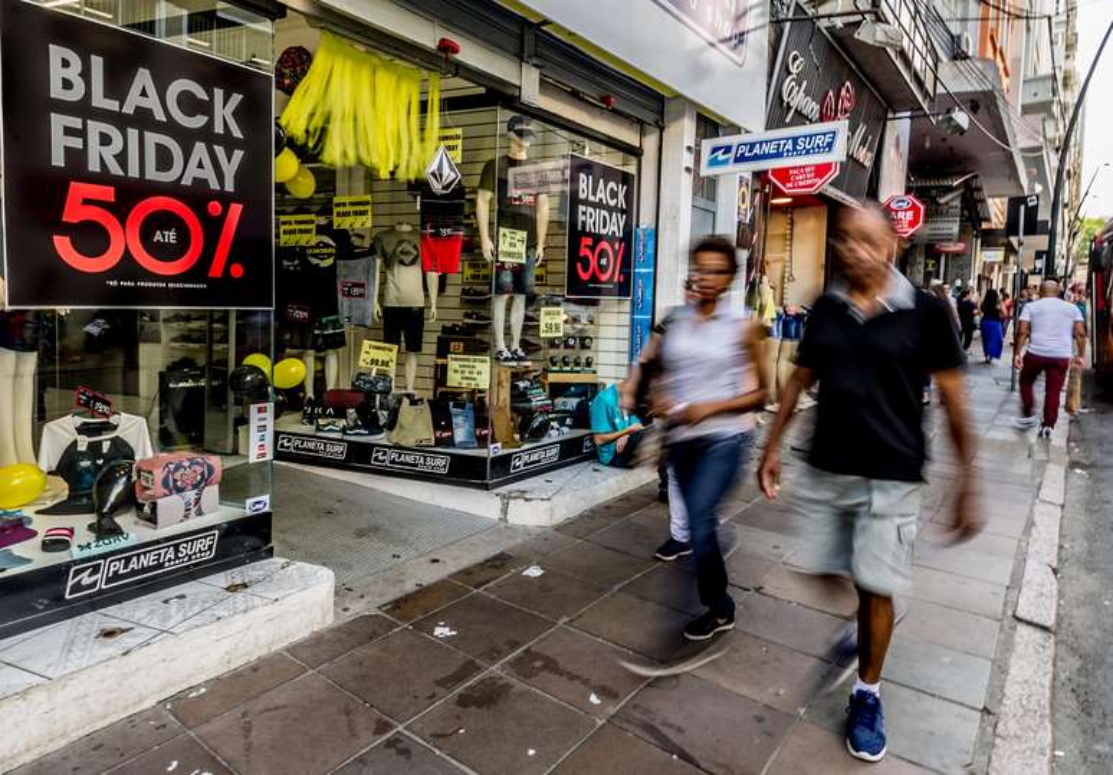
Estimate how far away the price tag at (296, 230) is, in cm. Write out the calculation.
Edge pixels: (277, 230), (316, 230)
Physical size ≈ 36.6 cm
Size in the image = 316 - 277 = 39 px
Focal length ≈ 720 px
Depth = focal length * physical size / size in the image = 720 * 36.6 / 39 = 675.7 cm
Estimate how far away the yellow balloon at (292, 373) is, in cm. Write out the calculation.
Edge pixels: (272, 373), (307, 373)
Physical size ≈ 32.8 cm
Size in the image = 307 - 272 = 35 px
Depth = focal length * physical size / size in the image = 720 * 32.8 / 35 = 674.7 cm
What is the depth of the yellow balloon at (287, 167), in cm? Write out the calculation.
Edge pixels: (284, 147), (284, 183)
Physical size ≈ 26.4 cm
Size in the image = 183 - 147 = 36 px
Depth = focal length * physical size / size in the image = 720 * 26.4 / 36 = 528.0 cm
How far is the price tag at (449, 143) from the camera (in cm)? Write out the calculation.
Edge pixels: (459, 127), (458, 165)
Physical size ≈ 29.8 cm
Size in the image = sqrt((459 - 458)^2 + (165 - 127)^2) = 38 px
Depth = focal length * physical size / size in the image = 720 * 29.8 / 38 = 564.6 cm
